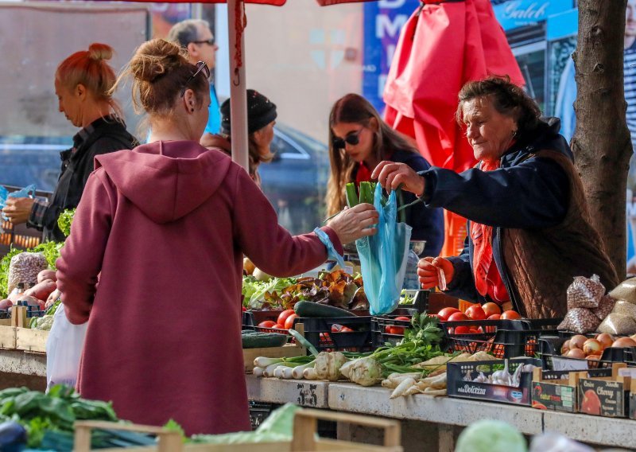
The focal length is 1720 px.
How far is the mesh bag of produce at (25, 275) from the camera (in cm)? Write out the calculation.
Opposite edges: (41, 252), (8, 295)
Actual size ≈ 32.2 cm
Apparent size = √((41 - 8)² + (295 - 252)²) = 54 px
Depth = focal length · actual size / apparent size = 1720 · 32.2 / 54 = 1025.6 cm
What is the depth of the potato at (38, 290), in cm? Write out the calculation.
Opposite edges: (28, 296), (52, 280)
Actual size ≈ 16.0 cm
Apparent size = √((52 - 28)² + (296 - 280)²) = 29 px
Depth = focal length · actual size / apparent size = 1720 · 16.0 / 29 = 949.0 cm
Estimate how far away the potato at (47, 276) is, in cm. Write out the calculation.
Opposite edges: (37, 276), (56, 276)
Actual size ≈ 11.0 cm
Apparent size = 56 - 37 = 19 px
Depth = focal length · actual size / apparent size = 1720 · 11.0 / 19 = 995.8 cm
